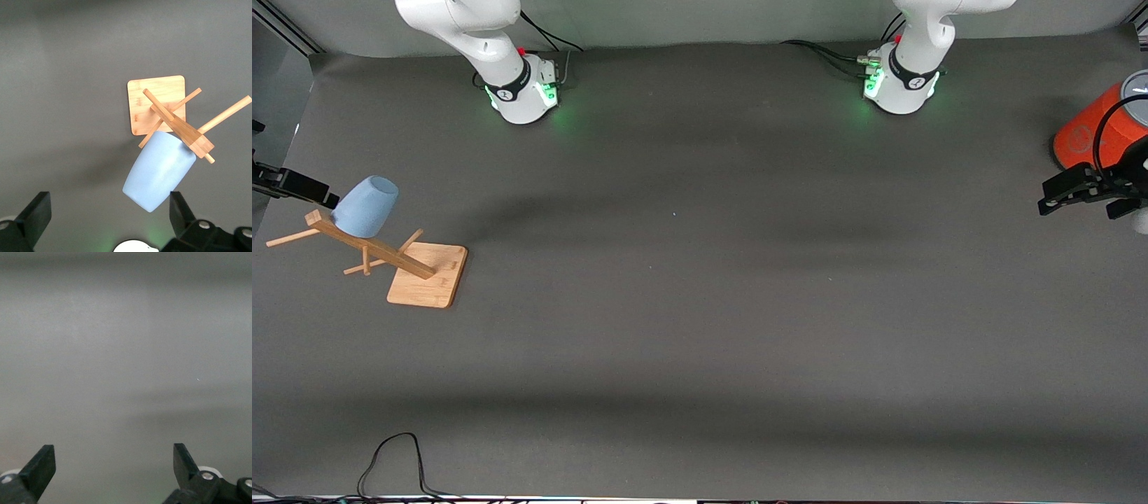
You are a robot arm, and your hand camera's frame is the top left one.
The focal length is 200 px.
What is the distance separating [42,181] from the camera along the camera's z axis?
63.8 cm

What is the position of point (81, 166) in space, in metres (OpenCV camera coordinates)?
(-0.141, 0.128, 0.632)

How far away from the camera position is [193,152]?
0.269 meters

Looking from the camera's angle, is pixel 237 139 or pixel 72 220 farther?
pixel 72 220

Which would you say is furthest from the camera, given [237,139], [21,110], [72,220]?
[72,220]

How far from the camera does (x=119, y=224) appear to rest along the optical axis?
0.690 meters

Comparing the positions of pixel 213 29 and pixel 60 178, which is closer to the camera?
pixel 213 29

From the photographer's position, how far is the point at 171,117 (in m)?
0.375

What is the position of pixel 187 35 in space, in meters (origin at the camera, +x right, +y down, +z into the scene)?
(0.167, -0.244, 0.553)

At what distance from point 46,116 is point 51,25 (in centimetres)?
24.8

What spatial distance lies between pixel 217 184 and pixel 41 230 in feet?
2.150

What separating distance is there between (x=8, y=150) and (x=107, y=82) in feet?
1.211

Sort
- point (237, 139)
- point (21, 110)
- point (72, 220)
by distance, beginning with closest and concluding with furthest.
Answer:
point (21, 110) → point (237, 139) → point (72, 220)

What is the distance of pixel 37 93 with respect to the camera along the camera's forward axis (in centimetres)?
57.1

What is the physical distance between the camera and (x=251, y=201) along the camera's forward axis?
691mm

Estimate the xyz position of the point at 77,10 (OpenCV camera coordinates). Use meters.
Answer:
(-0.127, -0.302, 0.524)

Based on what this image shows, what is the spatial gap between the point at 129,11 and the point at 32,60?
0.291 metres

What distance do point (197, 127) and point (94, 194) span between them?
386 mm

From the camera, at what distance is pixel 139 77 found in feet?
1.886

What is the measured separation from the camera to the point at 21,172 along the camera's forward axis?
0.627m

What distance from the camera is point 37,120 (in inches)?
23.23

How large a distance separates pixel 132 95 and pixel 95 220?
43.7cm

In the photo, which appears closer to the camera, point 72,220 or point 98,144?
point 98,144
